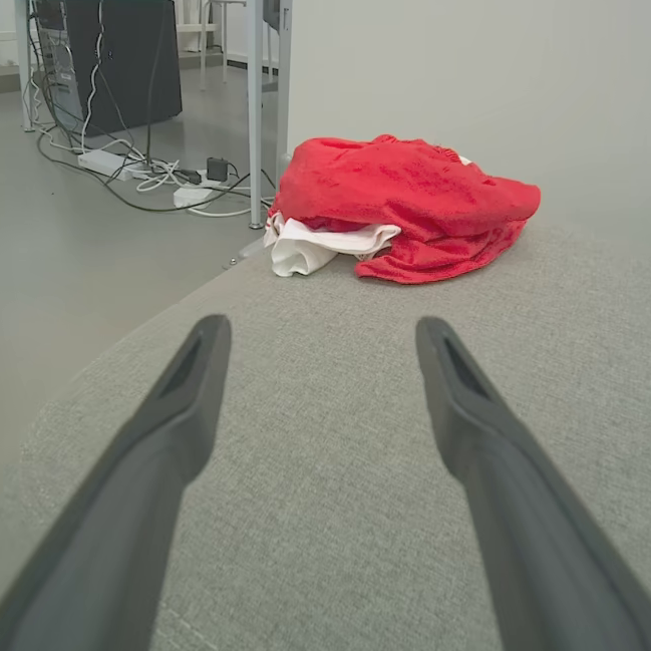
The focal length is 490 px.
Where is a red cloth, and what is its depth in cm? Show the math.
Position in the image: (386, 180)
Edge pixels: (283, 174), (510, 246)
Size in pixels = sqrt((510 - 283)^2 + (246 - 174)^2) = 238 px
Physical size ≈ 19.9 cm
Depth = focal length * physical size / size in pixels = 490 * 19.9 / 238 = 41.0 cm
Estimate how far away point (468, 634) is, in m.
0.175
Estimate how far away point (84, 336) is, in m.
0.866
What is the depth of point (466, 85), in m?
0.780
